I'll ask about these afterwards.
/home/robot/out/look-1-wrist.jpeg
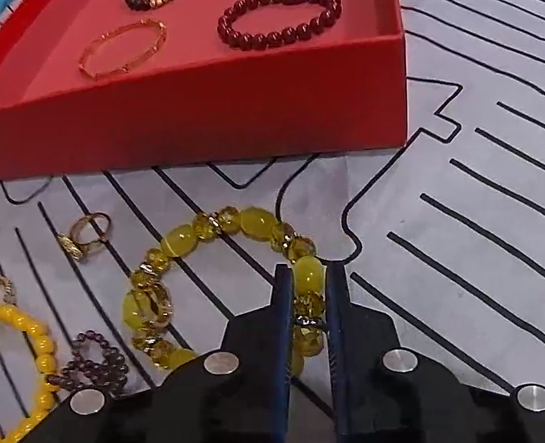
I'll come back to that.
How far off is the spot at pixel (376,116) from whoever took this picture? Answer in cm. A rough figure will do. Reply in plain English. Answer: Close to 14 centimetres.
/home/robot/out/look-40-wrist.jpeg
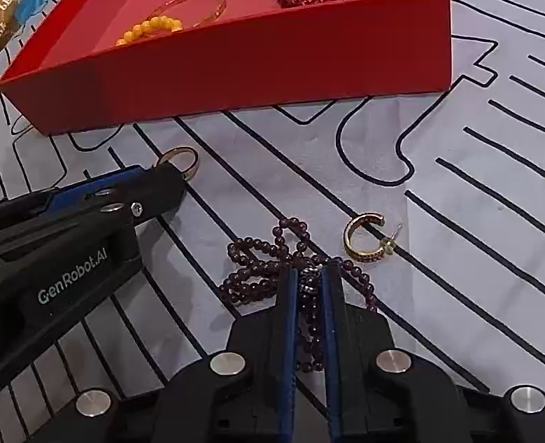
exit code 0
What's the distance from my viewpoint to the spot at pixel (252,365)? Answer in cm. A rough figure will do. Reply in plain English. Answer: It's about 8 centimetres away.
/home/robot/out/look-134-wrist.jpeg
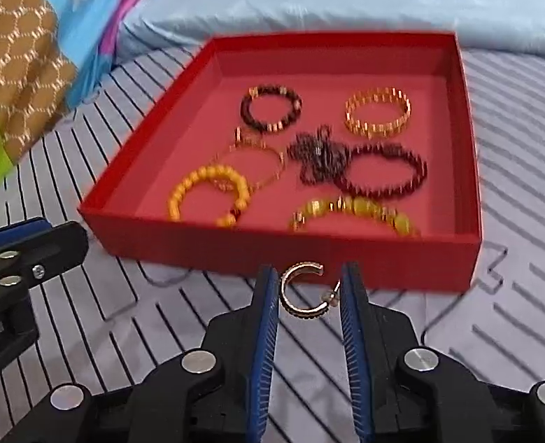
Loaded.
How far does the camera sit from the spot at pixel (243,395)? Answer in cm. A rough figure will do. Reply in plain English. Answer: About 8 centimetres from the camera.
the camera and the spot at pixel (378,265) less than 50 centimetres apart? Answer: yes
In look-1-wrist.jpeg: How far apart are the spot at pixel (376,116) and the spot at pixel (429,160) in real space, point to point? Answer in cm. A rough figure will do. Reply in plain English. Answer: Somewhere around 3 centimetres.
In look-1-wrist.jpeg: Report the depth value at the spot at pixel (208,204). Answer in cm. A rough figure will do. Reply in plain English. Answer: Estimated at 17 centimetres.
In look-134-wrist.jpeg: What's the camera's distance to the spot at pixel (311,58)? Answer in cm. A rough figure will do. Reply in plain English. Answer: The depth is 39 centimetres.
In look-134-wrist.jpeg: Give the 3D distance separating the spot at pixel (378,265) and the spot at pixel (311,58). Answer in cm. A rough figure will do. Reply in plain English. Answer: Estimated: 25 centimetres.
